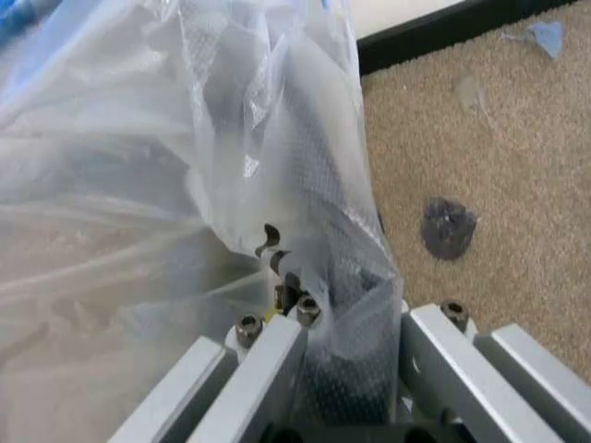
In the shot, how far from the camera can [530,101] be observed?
1.314ft

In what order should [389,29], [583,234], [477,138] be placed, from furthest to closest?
[389,29] > [477,138] > [583,234]

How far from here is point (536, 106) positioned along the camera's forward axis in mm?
397

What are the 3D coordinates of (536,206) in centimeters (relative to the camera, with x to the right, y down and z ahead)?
(29.4, -1.5, 35.6)

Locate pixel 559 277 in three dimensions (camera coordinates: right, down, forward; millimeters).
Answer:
(294, 45, 326)

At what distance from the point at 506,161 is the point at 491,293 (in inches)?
5.45

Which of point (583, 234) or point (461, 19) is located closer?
point (583, 234)

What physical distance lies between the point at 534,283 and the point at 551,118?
0.177 m

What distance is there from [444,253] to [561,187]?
151 millimetres

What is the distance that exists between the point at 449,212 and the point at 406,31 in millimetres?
229

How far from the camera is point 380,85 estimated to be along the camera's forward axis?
1.529ft

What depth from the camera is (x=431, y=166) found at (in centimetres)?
40.6

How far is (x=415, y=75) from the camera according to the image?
18.05 inches

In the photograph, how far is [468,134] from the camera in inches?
16.07

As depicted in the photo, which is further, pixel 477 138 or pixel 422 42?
pixel 422 42

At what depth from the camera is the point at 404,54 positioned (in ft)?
1.546

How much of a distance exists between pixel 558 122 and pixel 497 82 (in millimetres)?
84

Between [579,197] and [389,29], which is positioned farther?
[389,29]

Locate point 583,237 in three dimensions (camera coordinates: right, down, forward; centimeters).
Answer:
(32.7, 1.3, 33.4)

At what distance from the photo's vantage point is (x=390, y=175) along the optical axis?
415 mm

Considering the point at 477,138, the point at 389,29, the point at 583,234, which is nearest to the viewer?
the point at 583,234

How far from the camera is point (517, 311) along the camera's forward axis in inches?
12.81

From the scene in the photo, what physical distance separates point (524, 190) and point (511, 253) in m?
0.067
